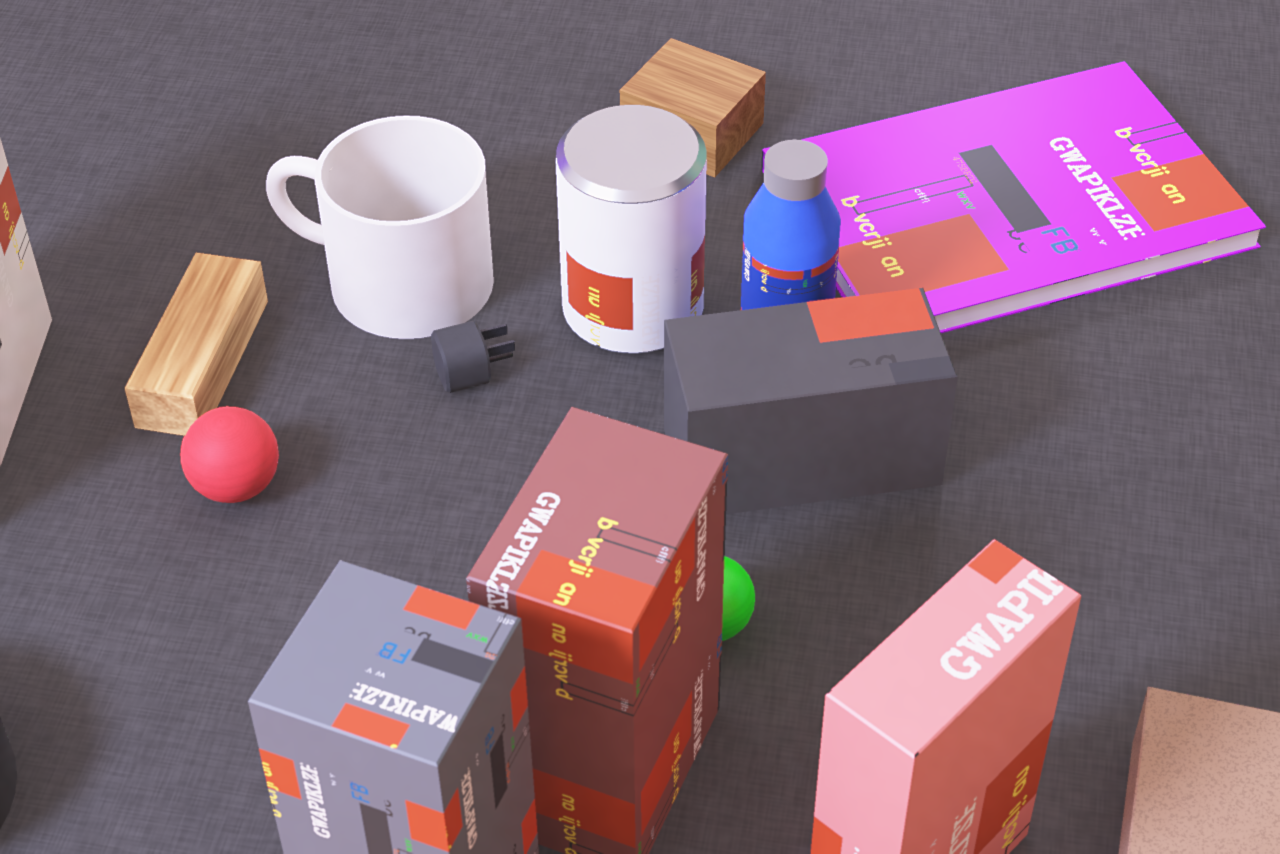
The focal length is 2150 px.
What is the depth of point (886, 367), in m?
0.996
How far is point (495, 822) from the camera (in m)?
0.781
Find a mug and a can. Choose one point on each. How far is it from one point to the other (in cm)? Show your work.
Mug: at (398, 257), depth ≈ 107.9 cm
Can: at (631, 225), depth ≈ 104.2 cm
Difference in the image plane ≈ 11.8 cm
Depth difference = 107.9 − 104.2 = 3.7 cm
Straight-line distance = √(difference in the image plane² + depth difference²) = √(11.8² + 3.7²) = 12.4 cm
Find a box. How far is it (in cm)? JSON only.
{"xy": [613, 624], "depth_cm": 77.7}
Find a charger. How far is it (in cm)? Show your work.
Pixel: (467, 354)
Edges: (435, 363), (514, 343)
Size in pixels = √((514 − 435)² + (363 − 343)²) = 81 px
Physical size ≈ 4.2 cm
Depth = focal length × physical size ÷ size in pixels = 2150 × 4.2 ÷ 81 = 111.5 cm
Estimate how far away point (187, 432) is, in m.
1.025
